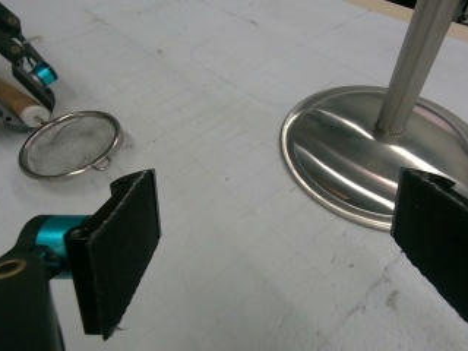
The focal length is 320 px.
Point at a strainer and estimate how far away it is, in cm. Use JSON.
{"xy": [70, 144], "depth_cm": 24.5}
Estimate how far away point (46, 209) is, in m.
0.205
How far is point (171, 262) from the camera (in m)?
0.178
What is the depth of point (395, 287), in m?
0.165
